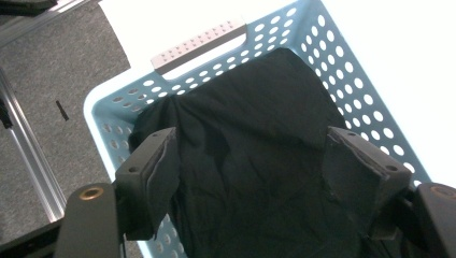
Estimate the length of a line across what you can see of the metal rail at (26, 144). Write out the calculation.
Actual span: about 7.3 cm
Opposite edges: (19, 149), (36, 140)
Span in the image = sqrt((36 - 19)^2 + (149 - 140)^2) = 19 px
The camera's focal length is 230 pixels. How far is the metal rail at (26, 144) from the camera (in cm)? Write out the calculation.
Distance = focal length * actual span / span in the image = 230 * 7.3 / 19 = 88.4 cm
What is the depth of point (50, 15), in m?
0.969
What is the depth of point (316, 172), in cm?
22.6
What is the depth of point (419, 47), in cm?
25.7
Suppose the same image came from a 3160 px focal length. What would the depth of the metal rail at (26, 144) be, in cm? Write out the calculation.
Distance = focal length * actual span / span in the image = 3160 * 7.3 / 19 = 1214.1 cm
